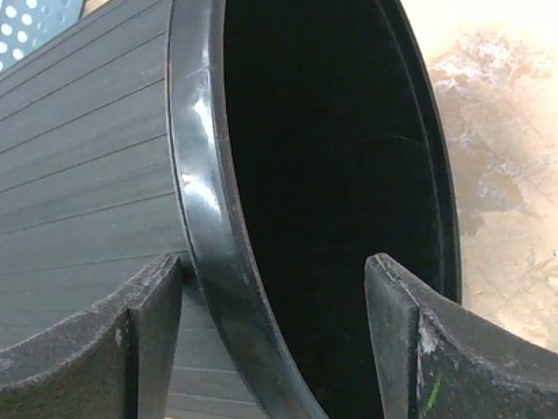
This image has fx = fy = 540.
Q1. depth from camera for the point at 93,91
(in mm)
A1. 181 mm

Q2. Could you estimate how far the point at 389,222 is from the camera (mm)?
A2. 295 mm

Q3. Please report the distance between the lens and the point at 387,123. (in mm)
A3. 297 mm

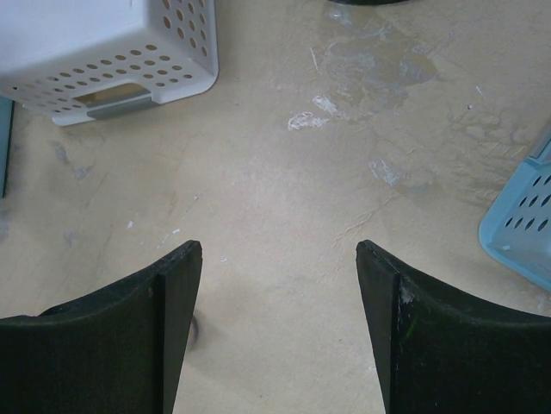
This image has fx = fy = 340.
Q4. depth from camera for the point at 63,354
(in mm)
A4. 56 mm

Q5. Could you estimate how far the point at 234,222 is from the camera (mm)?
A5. 292 mm

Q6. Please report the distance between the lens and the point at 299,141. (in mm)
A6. 275 mm

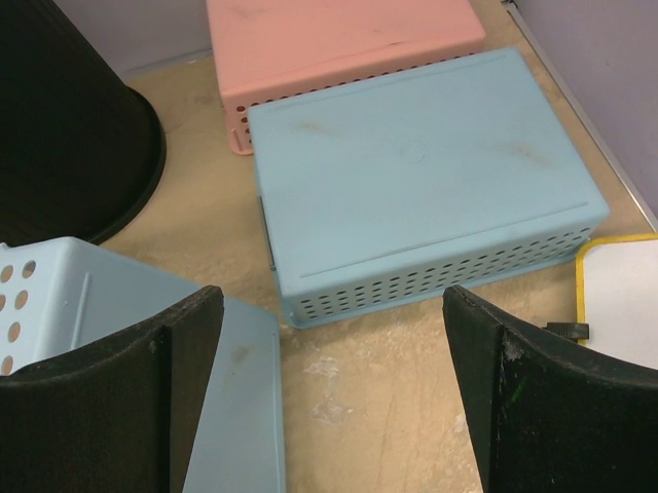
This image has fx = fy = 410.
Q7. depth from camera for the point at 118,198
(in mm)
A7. 411 mm

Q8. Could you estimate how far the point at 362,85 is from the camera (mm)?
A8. 374 mm

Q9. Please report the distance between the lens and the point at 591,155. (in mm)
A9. 434 mm

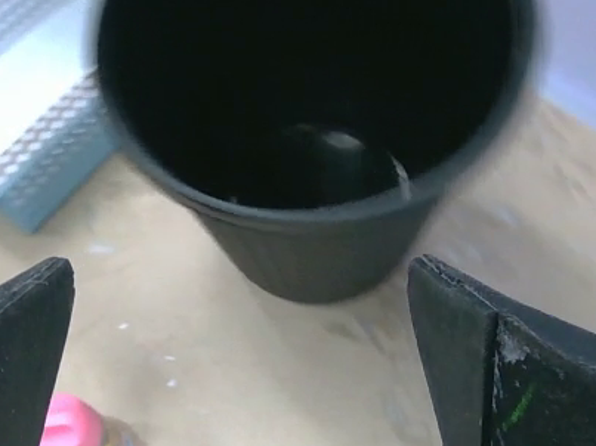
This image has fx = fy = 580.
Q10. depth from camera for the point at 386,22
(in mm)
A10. 419 mm

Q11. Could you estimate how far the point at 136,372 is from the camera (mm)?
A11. 499 mm

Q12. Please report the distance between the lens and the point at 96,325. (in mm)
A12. 521 mm

